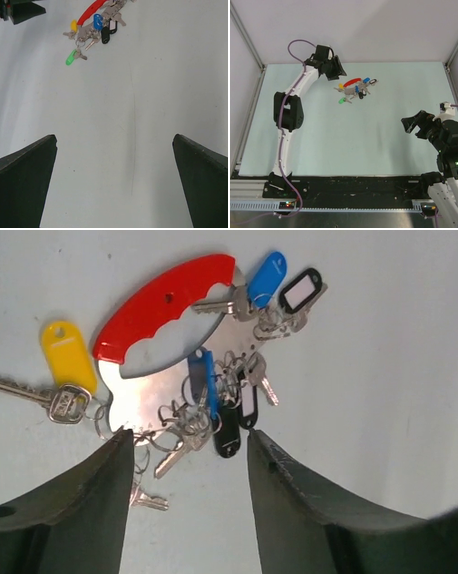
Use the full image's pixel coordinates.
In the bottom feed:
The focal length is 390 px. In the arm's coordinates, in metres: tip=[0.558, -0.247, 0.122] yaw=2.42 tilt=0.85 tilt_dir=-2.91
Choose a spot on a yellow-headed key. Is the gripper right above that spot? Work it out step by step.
Yellow-headed key: pixel (68, 356)
Spot straight below the gripper: (96, 389)
Gap right in the image ≈ -0.015 m
Gap up in the image ≈ 0.022 m
Image right, in the arm's axes = (cos(yaw), sin(yaw)) = (cos(2.42), sin(2.42)) = (-0.751, 0.661)
Image up, in the arm's axes = (-sin(yaw), cos(yaw)) = (-0.661, -0.751)
Move = gap right × image right + gap up × image up = -0.015 × (-0.751, 0.661) + 0.022 × (-0.661, -0.751) = (-0.003, -0.026) m
New position = tip + move = (0.558, -0.247) + (-0.003, -0.026) = (0.555, -0.273) m
Length of the move = √((-0.003)² + (-0.026)²) = 0.026 m
Lined up (within 0.02 m)? 0.026 ≥ 0.02, so no
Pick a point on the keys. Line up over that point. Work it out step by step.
Keys: pixel (207, 415)
Spot straight below the gripper: (96, 389)
Gap right in the image ≈ 0.084 m
Gap up in the image ≈ -0.030 m
Image right, in the arm's axes = (cos(yaw), sin(yaw)) = (cos(2.42), sin(2.42)) = (-0.751, 0.661)
Image up, in the arm's axes = (-sin(yaw), cos(yaw)) = (-0.661, -0.751)
Move = gap right × image right + gap up × image up = 0.084 × (-0.751, 0.661) + (-0.030) × (-0.661, -0.751) = (-0.043, 0.078) m
New position = tip + move = (0.558, -0.247) + (-0.043, 0.078) = (0.515, -0.169) m
Length of the move = √((-0.043)² + 0.078²) = 0.089 m
Already lined up (within 0.02 m)? 0.089 ≥ 0.02, so no
